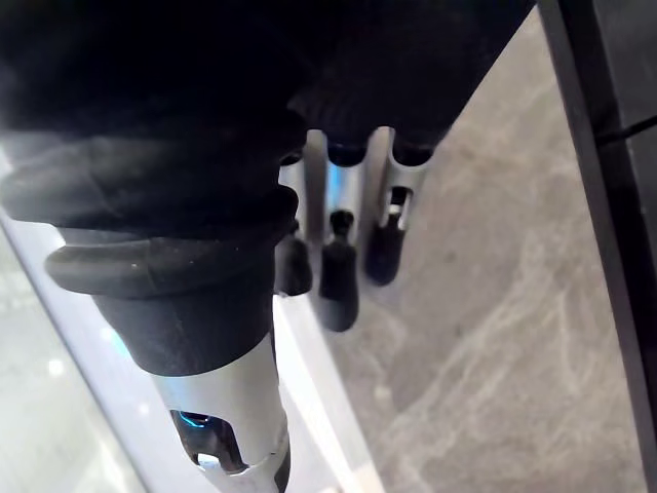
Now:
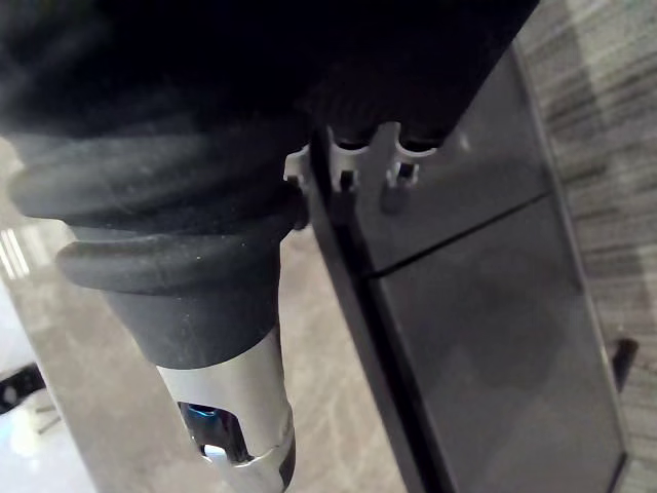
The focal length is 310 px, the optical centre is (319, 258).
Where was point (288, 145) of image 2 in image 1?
on the gripper
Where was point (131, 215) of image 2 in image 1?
on the gripper
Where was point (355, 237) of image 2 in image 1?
[599, 77]
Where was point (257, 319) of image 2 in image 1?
on the gripper
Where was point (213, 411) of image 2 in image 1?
on the gripper
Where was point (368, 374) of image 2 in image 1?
[605, 264]
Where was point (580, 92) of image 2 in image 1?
out of view
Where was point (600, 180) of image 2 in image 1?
out of view
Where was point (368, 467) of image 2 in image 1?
[595, 375]
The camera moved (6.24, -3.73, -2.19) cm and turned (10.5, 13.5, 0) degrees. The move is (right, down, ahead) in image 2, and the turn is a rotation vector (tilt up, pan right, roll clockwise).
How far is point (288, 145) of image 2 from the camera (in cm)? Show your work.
Same point in image 1: it moves with the camera, so can't triangulate
Depth ≈ 5.8 cm
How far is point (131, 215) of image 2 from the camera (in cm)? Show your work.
Same point in image 1: it moves with the camera, so can't triangulate
Depth ≈ 4.8 cm
